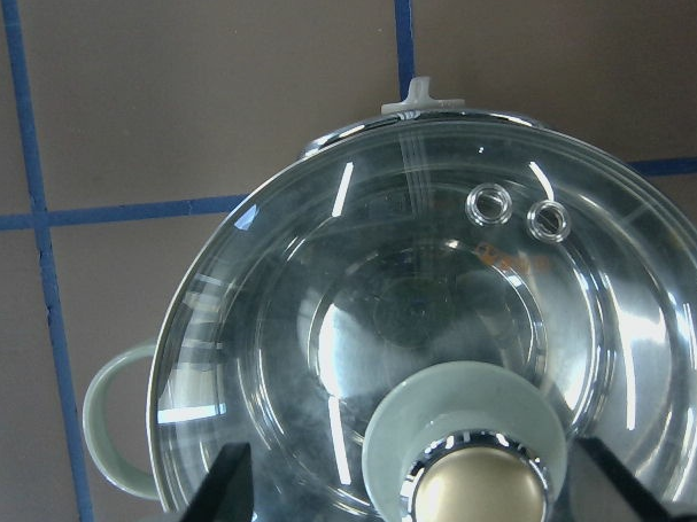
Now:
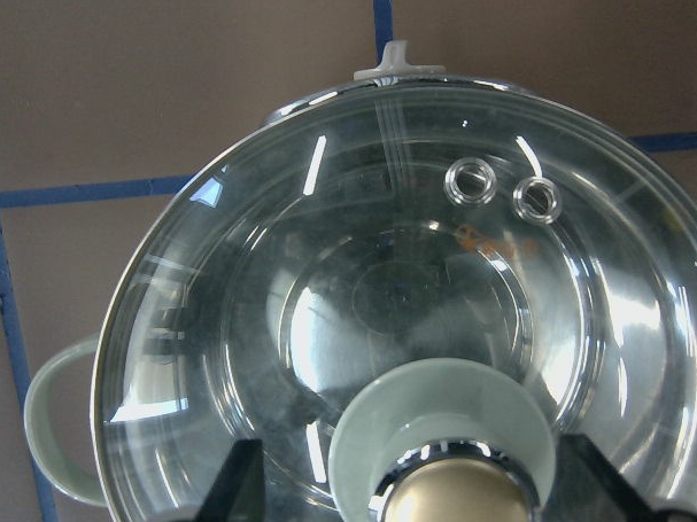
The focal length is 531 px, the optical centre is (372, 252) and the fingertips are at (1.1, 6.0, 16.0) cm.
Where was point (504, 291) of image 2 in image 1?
[519, 305]
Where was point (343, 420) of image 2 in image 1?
[375, 417]
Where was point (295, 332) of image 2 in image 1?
[323, 343]
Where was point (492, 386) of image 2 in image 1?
[509, 386]
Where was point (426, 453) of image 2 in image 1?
[451, 443]
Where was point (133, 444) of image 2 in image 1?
[182, 443]
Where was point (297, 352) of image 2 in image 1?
[324, 362]
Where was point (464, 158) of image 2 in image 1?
[483, 184]
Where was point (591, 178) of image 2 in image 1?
[599, 201]
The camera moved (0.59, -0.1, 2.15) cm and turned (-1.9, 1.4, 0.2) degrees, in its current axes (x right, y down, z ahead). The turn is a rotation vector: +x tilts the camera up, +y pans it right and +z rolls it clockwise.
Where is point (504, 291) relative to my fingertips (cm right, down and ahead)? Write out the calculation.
Same point in image 1: (519, 305)
Lens distortion: small
Corrected for the turn = (519, 305) rotated by (1.9, -1.4, -0.2) degrees = (505, 286)
Shift in y = 286 − 291 = -5 px, too small to triangulate
Depth by eye ≈ 26.8 cm
Right of the camera = (x − centre x) × depth ÷ focal length = (504 − 372) × 26.8 ÷ 531 = 6.7 cm
Down from the camera = (y − centre y) × depth ÷ focal length = (291 − 252) × 26.8 ÷ 531 = 2.0 cm
Offset = (right, down, depth) − fingertips = (6.7, 2.0, 26.8) − (1.1, 6.0, 16.0) = (5.6, -4.0, 10.8) cm
Would the fingertips close on that exact spot? no
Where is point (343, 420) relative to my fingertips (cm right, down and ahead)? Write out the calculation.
Same point in image 1: (375, 417)
Lens distortion: small
Corrected for the turn = (375, 417) rotated by (1.9, -1.4, -0.2) degrees = (363, 398)
Shift in y = 398 − 420 = -22 px
Pixels from centre = 398 − 252 = 146 px
Depth = (focal length × move down − pixels from centre × move ahead) ÷ shift = (531 × (-0.1) − 146 × 2.15) ÷ (-22) = (-53.1 − 313.9) ÷ (-22) = -367 ÷ (-22) = 16.7 cm
Right of the camera = (x − centre x) × depth ÷ focal length = (343 − 372) × 16.7 ÷ 531 = -0.9 cm
Down from the camera = (y − centre y) × depth ÷ focal length = (420 − 252) × 16.7 ÷ 531 = 5.3 cm
Offset = (right, down, depth) − fingertips = (-0.9, 5.3, 16.7) − (1.1, 6.0, 16.0) = (-2.0, -0.7, 0.7) cm
Would the fingertips close on that exact spot? maybe
